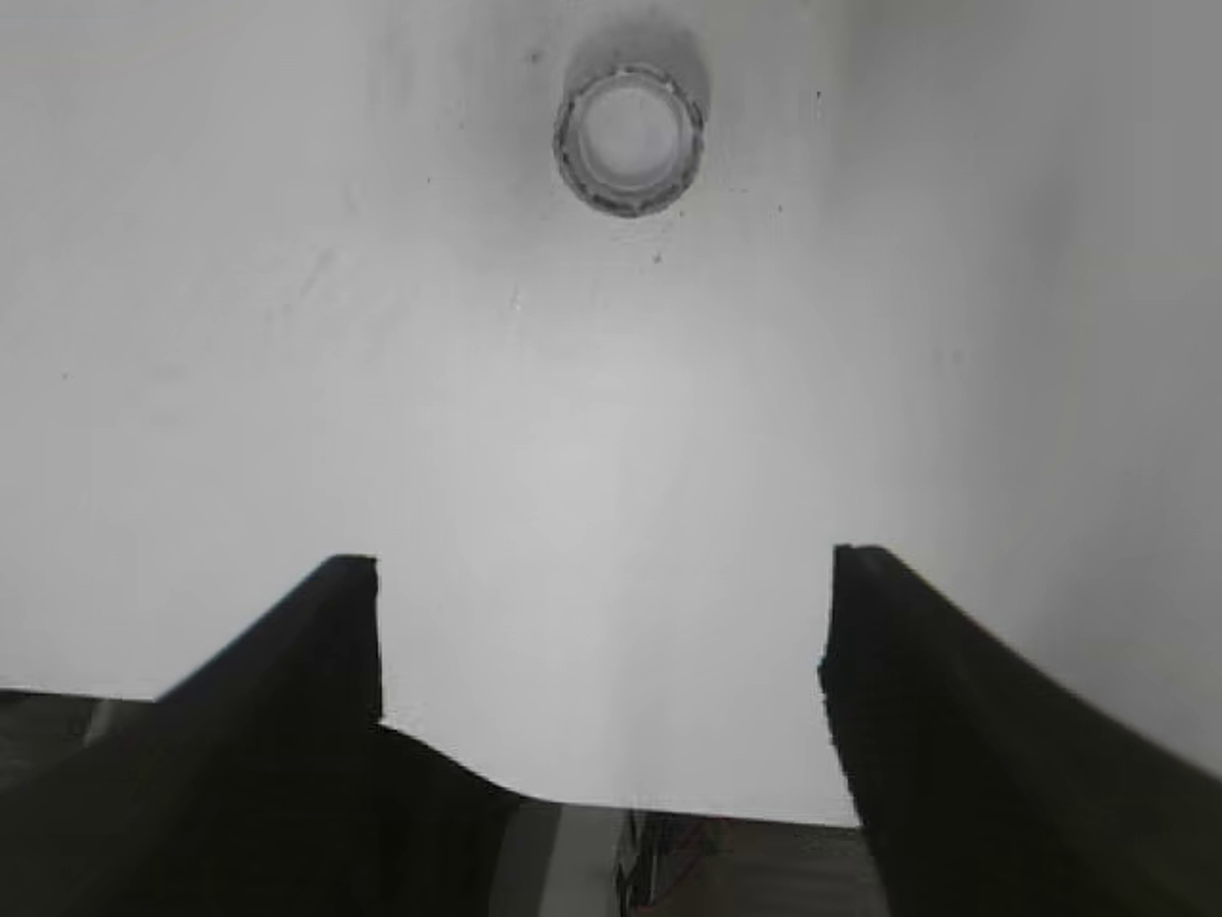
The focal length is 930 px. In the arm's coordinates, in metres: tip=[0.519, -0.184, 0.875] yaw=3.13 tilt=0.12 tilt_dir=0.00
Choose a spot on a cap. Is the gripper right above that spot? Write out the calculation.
Cap: pixel (629, 140)
Spot straight below the gripper: (653, 352)
Error right in the picture ≈ -0.006 m
Error up in the picture ≈ 0.047 m
Picture right, in the arm's axes = (cos(yaw), sin(yaw)) = (cos(3.13), sin(3.13)) = (-1.000, 0.012)
Picture up, in the arm's axes = (-sin(yaw), cos(yaw)) = (-0.012, -1.000)
Move = error right × picture right + error up × picture up = -0.006 × (-1.000, 0.012) + 0.047 × (-0.012, -1.000) = (0.005, -0.047) m
Goal = tip + move = (0.519, -0.184) + (0.005, -0.047) = (0.524, -0.231) m
Distance to move = √(0.005² + (-0.047)²) = 0.047 m
Lined up (within 0.02 m)? 0.047 ≥ 0.02, so no
